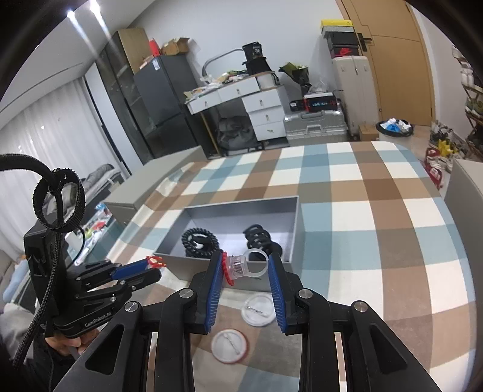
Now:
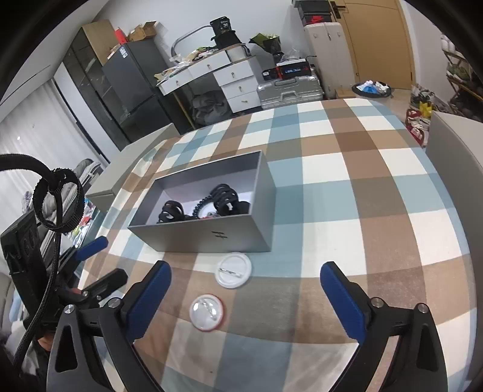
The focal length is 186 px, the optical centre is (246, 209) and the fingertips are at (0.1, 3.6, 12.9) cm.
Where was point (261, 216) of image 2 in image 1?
[296, 263]
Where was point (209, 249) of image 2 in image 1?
[237, 286]
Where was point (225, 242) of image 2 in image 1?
[254, 282]
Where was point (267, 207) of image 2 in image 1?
[299, 253]
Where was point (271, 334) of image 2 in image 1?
[290, 371]
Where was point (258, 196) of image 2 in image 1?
[295, 244]
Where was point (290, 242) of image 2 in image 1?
[316, 288]
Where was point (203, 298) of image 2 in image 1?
[227, 332]
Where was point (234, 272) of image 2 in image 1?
[260, 312]
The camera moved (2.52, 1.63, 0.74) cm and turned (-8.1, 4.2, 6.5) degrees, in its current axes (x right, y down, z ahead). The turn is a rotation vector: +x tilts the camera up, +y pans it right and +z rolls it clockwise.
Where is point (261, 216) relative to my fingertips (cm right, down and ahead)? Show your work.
Same point in image 1: (296, 263)
Lens distortion: too large to triangulate
Depth: about 17.2 cm
Right of the camera = (x - centre x) * depth / focal length = (261 - 246) * 17.2 / 186 = 1.4 cm
Down from the camera = (y - centre y) * depth / focal length = (216 - 209) * 17.2 / 186 = 0.6 cm
From the fingertips = (right, down, depth) - fingertips = (1.4, 0.6, 17.2) - (0.1, 3.6, 12.9) = (1.3, -3.0, 4.3) cm
Between the fingers? no
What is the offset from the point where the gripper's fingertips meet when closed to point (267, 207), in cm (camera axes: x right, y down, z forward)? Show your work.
Same point in image 1: (299, 253)
Lens distortion: too large to triangulate
Depth: about 19.2 cm
Right of the camera = (x - centre x) * depth / focal length = (267 - 246) * 19.2 / 186 = 2.2 cm
Down from the camera = (y - centre y) * depth / focal length = (207 - 209) * 19.2 / 186 = -0.2 cm
From the fingertips = (right, down, depth) - fingertips = (2.2, -0.2, 19.2) - (0.1, 3.6, 12.9) = (2.1, -3.8, 6.3) cm
Between the fingers? no
